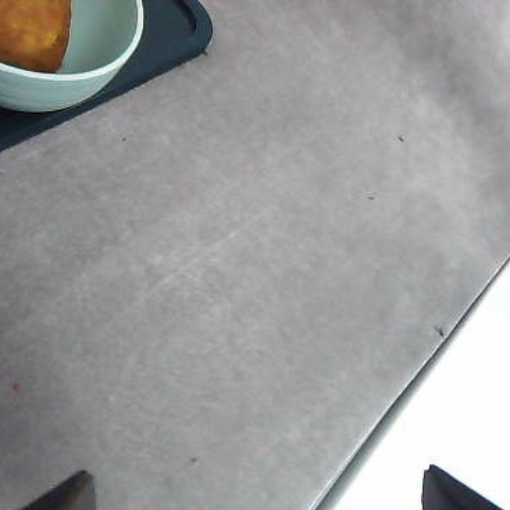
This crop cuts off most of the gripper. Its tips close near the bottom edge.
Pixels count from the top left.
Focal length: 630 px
Tell me how much farther the gripper must advance to line up with the orange-brown fruit near (14, 29). A rough figure will do. Reply in plain English.
The forward distance from the fingertips along the gripper's pointing direction to the orange-brown fruit near (14, 29) is 235 millimetres.

Is the gripper more to the left than the orange-brown fruit near (14, 29) is? Reply YES or NO.
NO

how far is the orange-brown fruit near (14, 29) off the gripper line vertically in the hand cam
A rough figure will do. Reply in plain English.
According to the wrist camera, the orange-brown fruit near (14, 29) sits relative to the claw's center line at 102 millimetres up.

